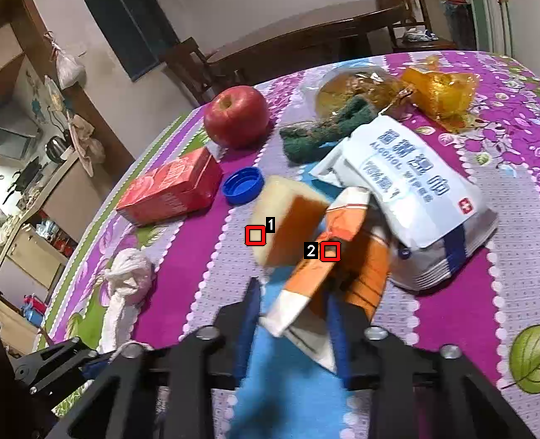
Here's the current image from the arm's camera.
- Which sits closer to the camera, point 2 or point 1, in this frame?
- Point 2, I think.
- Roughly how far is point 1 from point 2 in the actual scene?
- roughly 0.057 meters
